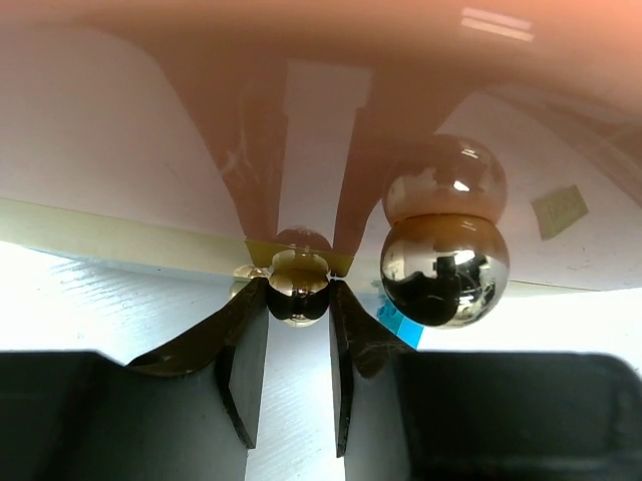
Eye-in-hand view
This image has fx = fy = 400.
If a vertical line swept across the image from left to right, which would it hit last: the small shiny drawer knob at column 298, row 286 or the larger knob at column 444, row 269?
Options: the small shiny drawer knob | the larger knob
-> the larger knob
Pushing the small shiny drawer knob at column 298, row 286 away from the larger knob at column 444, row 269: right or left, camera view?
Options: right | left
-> left
